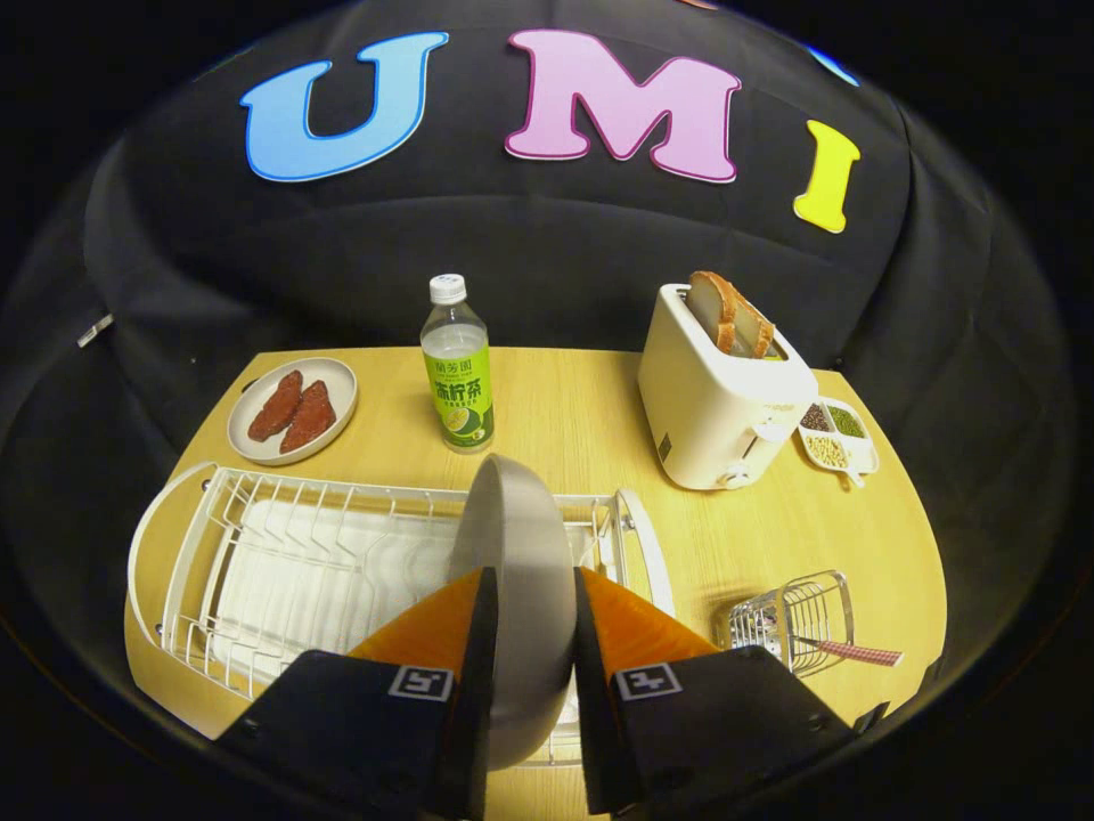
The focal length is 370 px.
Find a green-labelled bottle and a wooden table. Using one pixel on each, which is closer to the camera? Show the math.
Green-labelled bottle: pixel (456, 366), depth ≈ 30.5 cm
Wooden table: pixel (585, 411), depth ≈ 44.4 cm
Compare the depths: 30.5 < 44.4
Closer: green-labelled bottle
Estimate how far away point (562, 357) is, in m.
0.523
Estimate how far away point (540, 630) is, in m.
0.094
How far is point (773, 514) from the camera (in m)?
0.329
